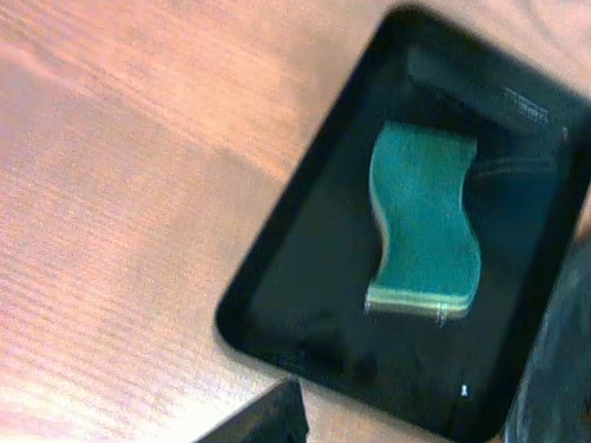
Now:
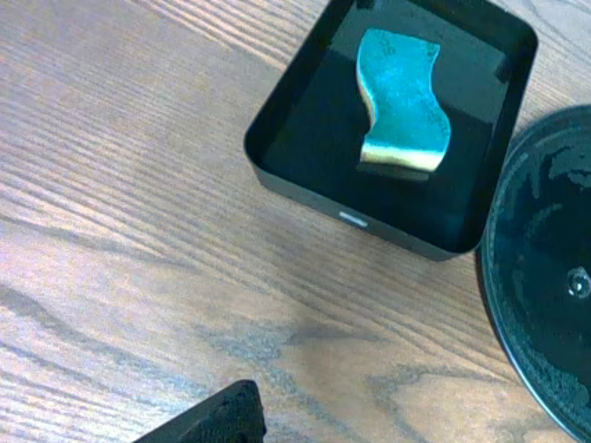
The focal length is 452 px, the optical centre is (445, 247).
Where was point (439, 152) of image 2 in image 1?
[464, 296]
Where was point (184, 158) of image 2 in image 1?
[155, 310]
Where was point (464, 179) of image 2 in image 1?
[496, 315]
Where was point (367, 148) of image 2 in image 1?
[373, 295]
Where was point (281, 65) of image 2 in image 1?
[278, 173]
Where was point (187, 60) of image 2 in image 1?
[164, 175]
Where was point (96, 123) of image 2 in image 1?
[52, 271]
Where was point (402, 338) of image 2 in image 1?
out of view
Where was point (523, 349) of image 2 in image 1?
out of view
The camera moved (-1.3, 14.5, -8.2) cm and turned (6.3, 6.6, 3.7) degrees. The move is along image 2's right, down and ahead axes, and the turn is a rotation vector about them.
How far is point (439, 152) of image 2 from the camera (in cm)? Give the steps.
In image 1: (464, 296)
Lens distortion: small
With the camera's turn undone = (464, 296) rotated by (-6.3, -6.6, -3.7) degrees = (417, 348)
Disparity in y = 348 - 152 = 196 px
Pixels from centre = 348 - 247 = 101 px
Depth = (focal length * move down - pixels from centre * move ahead) / disparity = (452 * 14.5 - 101 * (-8.2)) / 196 = (6554 - (-828.2)) / 196 = 7382.2 / 196 = 37.7 cm
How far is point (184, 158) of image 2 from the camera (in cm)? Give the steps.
In image 1: (155, 310)
Lens distortion: small
With the camera's turn undone = (155, 310) rotated by (-6.3, -6.6, -3.7) degrees = (73, 392)
Disparity in y = 392 - 158 = 234 px
Pixels from centre = 392 - 247 = 145 px
Depth = (focal length * move down - pixels from centre * move ahead) / disparity = (452 * 14.5 - 145 * (-8.2)) / 234 = (6554 - (-1189)) / 234 = 7743 / 234 = 33.1 cm
